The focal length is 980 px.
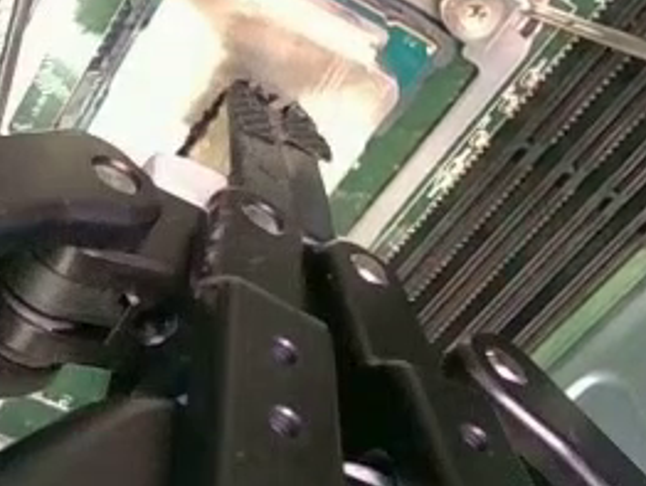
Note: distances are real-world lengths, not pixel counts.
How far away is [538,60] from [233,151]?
6.0cm

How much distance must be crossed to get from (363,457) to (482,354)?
26 millimetres

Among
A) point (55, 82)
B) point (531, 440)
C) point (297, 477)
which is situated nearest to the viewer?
point (297, 477)

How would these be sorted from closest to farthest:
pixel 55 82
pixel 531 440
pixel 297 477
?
pixel 297 477, pixel 531 440, pixel 55 82

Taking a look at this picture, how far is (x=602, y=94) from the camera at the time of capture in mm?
177

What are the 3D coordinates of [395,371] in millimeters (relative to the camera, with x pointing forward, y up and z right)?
(104, -13, 7)

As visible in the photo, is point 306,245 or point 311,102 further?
point 311,102

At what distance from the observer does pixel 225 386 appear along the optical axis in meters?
0.08

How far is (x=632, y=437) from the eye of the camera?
19.3 cm

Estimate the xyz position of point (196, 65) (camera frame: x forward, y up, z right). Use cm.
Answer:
(15.8, 2.9, -2.1)

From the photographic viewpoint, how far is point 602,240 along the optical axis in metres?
0.20

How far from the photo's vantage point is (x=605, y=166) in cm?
18.6

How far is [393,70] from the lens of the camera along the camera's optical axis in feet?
0.54

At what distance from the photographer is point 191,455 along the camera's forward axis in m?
0.08

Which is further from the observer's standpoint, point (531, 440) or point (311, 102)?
point (311, 102)

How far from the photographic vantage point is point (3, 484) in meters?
0.07

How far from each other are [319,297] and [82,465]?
0.05 m

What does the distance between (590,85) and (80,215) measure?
0.345 feet

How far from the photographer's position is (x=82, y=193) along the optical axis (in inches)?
4.07

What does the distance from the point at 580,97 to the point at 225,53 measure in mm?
63

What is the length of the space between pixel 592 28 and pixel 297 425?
3.65 inches

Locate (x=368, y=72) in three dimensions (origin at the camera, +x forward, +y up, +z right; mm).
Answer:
(160, 28, 7)
